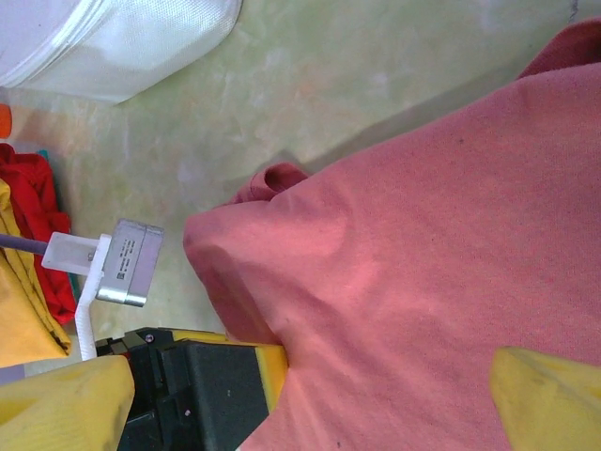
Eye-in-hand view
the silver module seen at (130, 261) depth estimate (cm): 17.8
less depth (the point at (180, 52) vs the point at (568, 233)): point at (568, 233)
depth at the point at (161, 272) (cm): 32.5
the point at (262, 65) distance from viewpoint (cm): 24.2
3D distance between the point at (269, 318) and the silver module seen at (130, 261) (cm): 8.5
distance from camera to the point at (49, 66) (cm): 26.1
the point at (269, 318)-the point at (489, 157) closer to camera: point at (489, 157)
